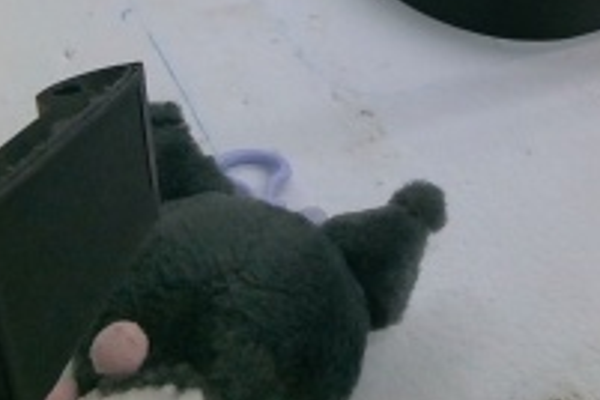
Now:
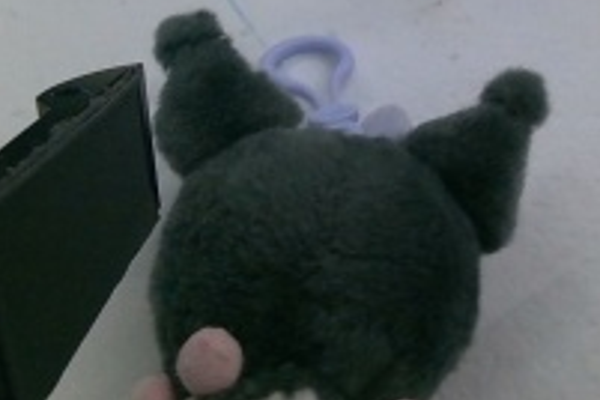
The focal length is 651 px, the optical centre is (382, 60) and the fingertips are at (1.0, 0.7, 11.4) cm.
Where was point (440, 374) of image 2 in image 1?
out of view
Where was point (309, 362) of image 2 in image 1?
[202, 367]
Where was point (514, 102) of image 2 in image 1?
[416, 205]
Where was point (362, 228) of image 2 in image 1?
[268, 266]
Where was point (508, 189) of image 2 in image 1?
[401, 272]
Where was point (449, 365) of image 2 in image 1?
out of view
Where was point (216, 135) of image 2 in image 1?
[162, 194]
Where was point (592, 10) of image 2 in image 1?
[503, 161]
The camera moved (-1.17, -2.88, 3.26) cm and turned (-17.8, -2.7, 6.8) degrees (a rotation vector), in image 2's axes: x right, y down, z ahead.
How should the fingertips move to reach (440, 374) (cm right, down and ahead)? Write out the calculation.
Match in image 1: out of view, so can't triangulate
Depth by eye ≈ 12.2 cm
Right of the camera = (x - centre x) × depth / focal length = (440 - 382) × 12.2 / 651 = 1.1 cm
Down from the camera = (y - centre y) × depth / focal length = (374 - 60) × 12.2 / 651 = 5.9 cm
From the fingertips = (right, down, depth) - fingertips = (1.1, 5.9, 12.2) - (1.0, 0.7, 11.4) = (0.1, 5.2, 0.8) cm
Is that point where the fingertips would close? no
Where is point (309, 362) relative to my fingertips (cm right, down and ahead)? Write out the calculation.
Match in image 1: (202, 367)
Lens distortion: small
Without the rotation = (202, 367) rotated by (17.8, 2.7, -6.8) degrees = (272, 159)
Shift in y = 159 - 362 = -203 px
Pixels from centre = 159 - 60 = 99 px
Depth = (focal length × move down - pixels from centre × move ahead) / shift = (651 × (-2.88) - 99 × 3.26) / (-203) = (-1874.88 - 322.74) / (-203) = -2197.62 / (-203) = 10.8 cm
Right of the camera = (x - centre x) × depth / focal length = (309 - 382) × 10.8 / 651 = -1.2 cm
Down from the camera = (y - centre y) × depth / focal length = (362 - 60) × 10.8 / 651 = 5.0 cm
From the fingertips = (right, down, depth) - fingertips = (-1.2, 5.0, 10.8) - (1.0, 0.7, 11.4) = (-2.2, 4.3, -0.6) cm
Is that point where the fingertips would close? no
